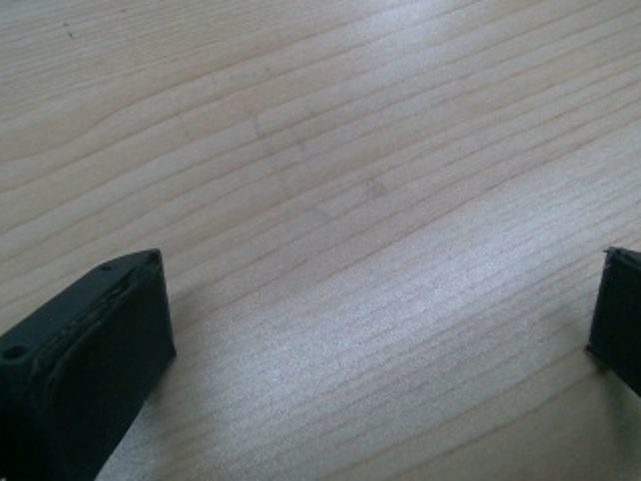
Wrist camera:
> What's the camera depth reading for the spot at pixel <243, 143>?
0.123 m
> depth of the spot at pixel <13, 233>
0.113 m
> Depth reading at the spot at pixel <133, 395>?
0.076 m
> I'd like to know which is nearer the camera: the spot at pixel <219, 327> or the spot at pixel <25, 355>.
the spot at pixel <25, 355>
